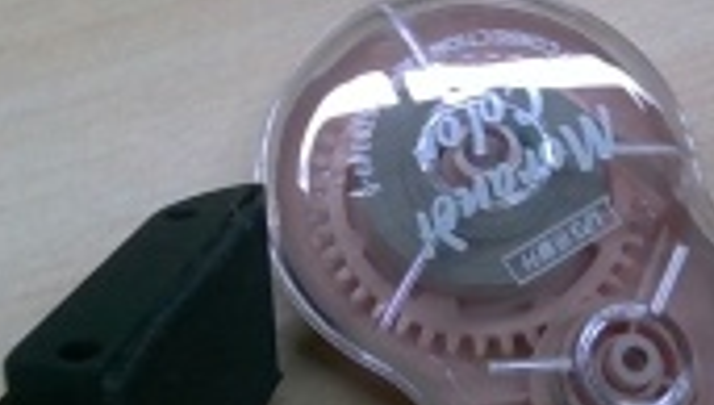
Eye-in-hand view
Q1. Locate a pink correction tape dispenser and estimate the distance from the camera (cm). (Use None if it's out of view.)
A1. <557, 323>, 8.9 cm

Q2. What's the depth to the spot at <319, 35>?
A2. 13.1 cm.

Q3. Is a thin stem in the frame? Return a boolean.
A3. False

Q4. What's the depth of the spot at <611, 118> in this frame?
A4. 9.5 cm.

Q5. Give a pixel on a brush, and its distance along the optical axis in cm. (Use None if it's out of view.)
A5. None

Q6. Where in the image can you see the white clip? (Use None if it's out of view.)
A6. None

